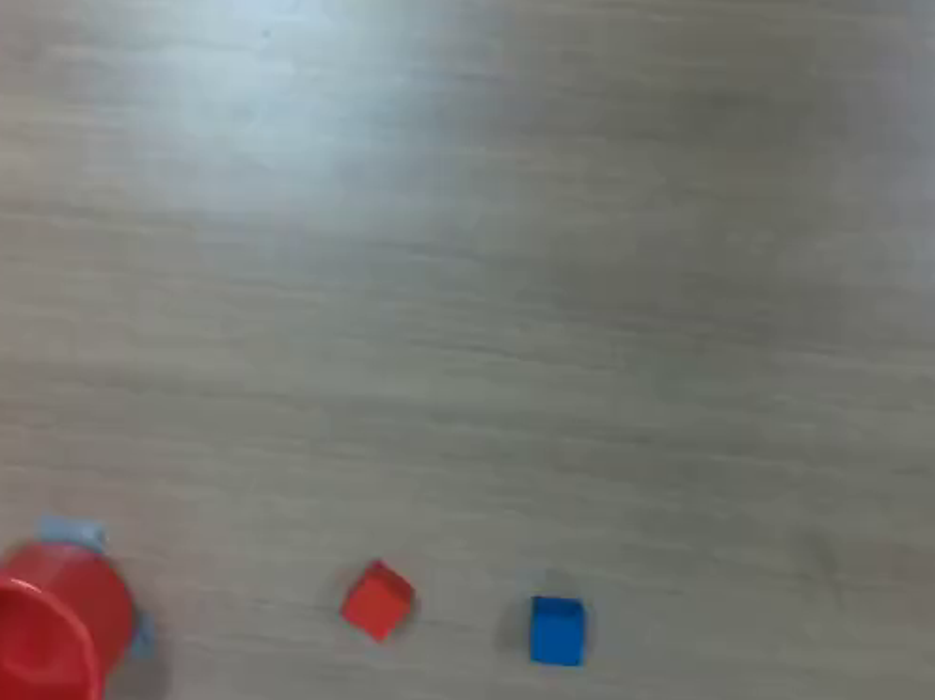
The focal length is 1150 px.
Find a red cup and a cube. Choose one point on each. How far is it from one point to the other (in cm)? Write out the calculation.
Red cup: pixel (10, 648), depth ≈ 59.7 cm
Cube: pixel (377, 604), depth ≈ 56.4 cm
Gap in the image plane ≈ 19.3 cm
Depth gap = 59.7 - 56.4 = 3.3 cm
Distance = sqrt(gap in the image plane^2 + depth gap^2) = sqrt(19.3^2 + 3.3^2) = 19.6 cm
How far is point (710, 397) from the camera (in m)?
0.559
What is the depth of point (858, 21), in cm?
51.7
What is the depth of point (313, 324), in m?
0.559
